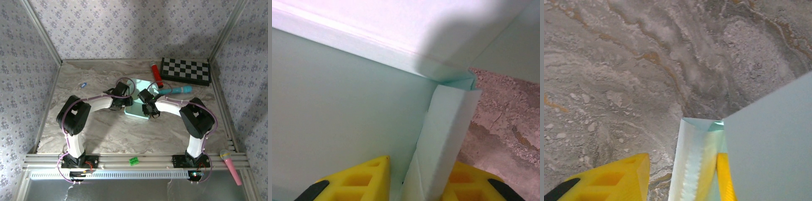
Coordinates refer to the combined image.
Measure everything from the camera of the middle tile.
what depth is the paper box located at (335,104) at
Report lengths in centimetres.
8.9 centimeters
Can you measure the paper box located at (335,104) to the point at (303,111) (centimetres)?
1.8 centimeters
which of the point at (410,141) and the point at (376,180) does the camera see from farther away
The point at (410,141)
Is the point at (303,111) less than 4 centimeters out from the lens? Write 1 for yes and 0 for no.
0
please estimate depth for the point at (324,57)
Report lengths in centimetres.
8.6 centimeters
